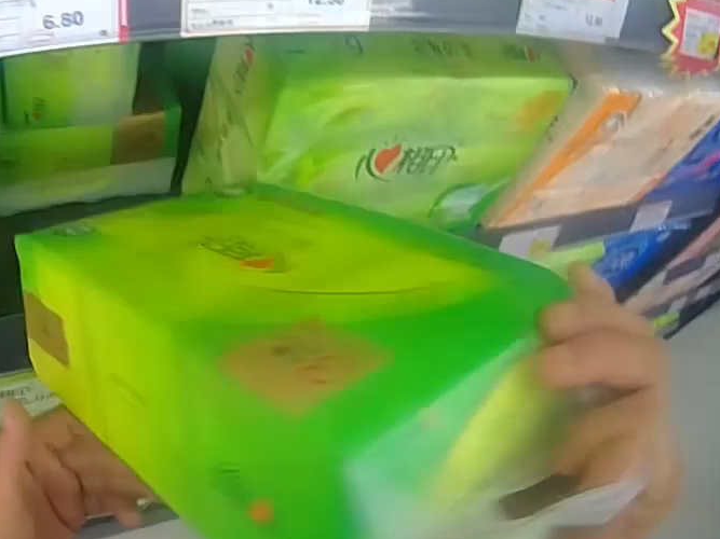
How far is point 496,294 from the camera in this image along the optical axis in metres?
0.275

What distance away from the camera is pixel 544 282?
29.3 cm

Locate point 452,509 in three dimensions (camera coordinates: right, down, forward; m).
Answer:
(0.035, 0.079, 0.215)

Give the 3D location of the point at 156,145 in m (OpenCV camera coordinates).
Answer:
(-0.151, -0.095, 0.484)

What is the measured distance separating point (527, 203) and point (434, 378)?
44.0 centimetres

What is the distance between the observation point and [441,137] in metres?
0.488

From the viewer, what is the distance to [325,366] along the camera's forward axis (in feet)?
0.693

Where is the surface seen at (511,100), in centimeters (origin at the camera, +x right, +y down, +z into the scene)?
(11.9, -12.4, 48.4)

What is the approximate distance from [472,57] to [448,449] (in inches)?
12.59

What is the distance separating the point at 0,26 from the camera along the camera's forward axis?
21.0cm

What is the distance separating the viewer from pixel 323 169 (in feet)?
1.491

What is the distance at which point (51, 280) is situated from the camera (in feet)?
0.970

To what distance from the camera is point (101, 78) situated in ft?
1.330

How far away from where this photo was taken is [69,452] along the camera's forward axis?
33.3 centimetres
